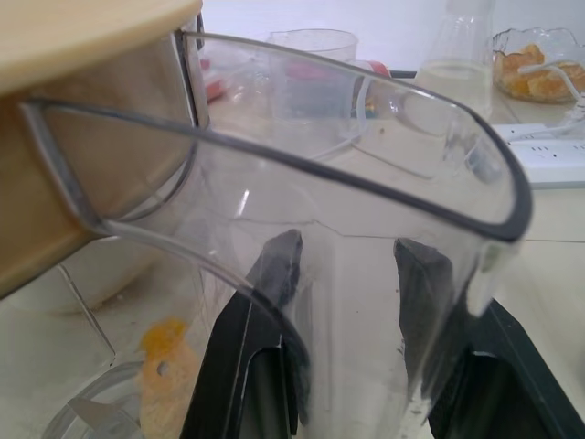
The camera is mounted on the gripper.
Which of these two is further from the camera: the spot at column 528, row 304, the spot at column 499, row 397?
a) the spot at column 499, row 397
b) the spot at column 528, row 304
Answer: b)
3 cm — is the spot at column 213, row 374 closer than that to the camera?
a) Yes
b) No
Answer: b)
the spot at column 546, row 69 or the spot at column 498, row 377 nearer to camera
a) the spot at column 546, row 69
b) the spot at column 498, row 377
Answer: b)
